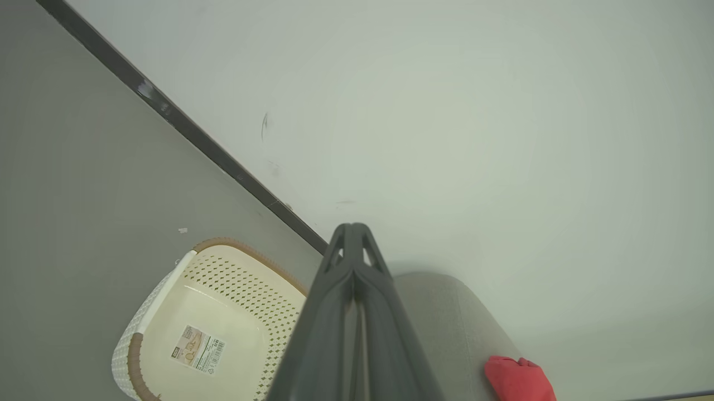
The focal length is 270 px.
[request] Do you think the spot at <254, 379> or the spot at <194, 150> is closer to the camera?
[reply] spot at <254, 379>
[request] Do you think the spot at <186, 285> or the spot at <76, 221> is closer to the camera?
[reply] spot at <76, 221>
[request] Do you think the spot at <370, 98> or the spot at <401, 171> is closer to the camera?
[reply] spot at <370, 98>
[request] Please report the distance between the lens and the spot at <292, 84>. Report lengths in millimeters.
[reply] 483
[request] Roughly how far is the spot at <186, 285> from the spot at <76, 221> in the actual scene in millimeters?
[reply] 177
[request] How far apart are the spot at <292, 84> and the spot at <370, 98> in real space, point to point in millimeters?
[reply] 141
